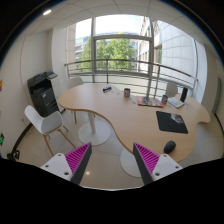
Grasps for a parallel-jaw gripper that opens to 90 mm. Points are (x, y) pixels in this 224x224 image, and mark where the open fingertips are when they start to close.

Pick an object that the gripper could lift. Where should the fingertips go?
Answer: [[165, 143], [173, 151]]

